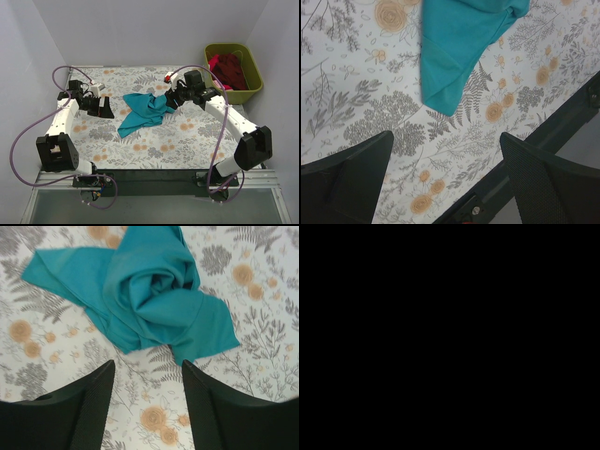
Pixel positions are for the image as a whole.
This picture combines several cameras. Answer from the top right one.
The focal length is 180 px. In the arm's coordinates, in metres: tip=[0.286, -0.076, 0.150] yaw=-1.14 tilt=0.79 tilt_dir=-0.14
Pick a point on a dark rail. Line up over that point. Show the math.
Dark rail: at (562, 121)
Where the gripper would land: (401, 106)
Gap right in the image ≈ 0.420 m
Gap up in the image ≈ -0.078 m
Image right, in the arm's axes = (cos(yaw), sin(yaw)) = (cos(-1.14), sin(-1.14)) = (0.418, -0.909)
Image up, in the arm's axes = (-sin(yaw), cos(yaw)) = (0.909, 0.418)
Move = gap right · image right + gap up · image up = 0.420 · (0.418, -0.909) + (-0.078) · (0.909, 0.418) = (0.105, -0.414) m
Goal = tip + move = (0.286, -0.076) + (0.105, -0.414) = (0.391, -0.490) m
Length of the move = √(0.105² + (-0.414)²) = 0.427 m
Lined up to begin with (within 0.02 m)? 0.427 ≥ 0.02, so no
